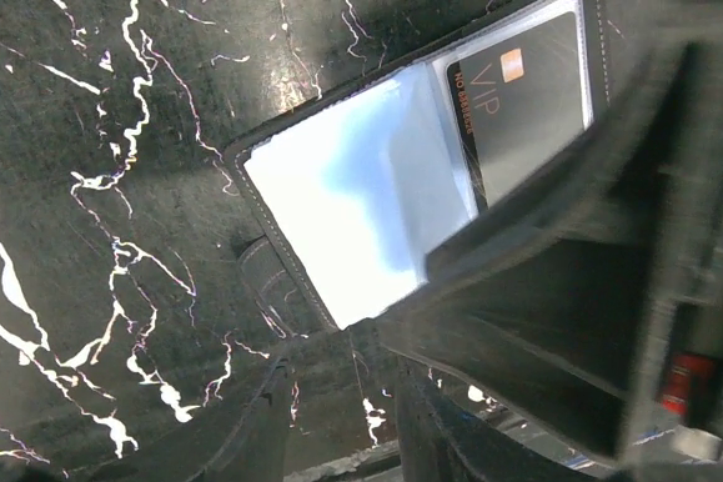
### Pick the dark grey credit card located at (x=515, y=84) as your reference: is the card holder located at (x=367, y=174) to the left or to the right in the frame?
left

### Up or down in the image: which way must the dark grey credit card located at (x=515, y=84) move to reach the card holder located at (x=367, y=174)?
down

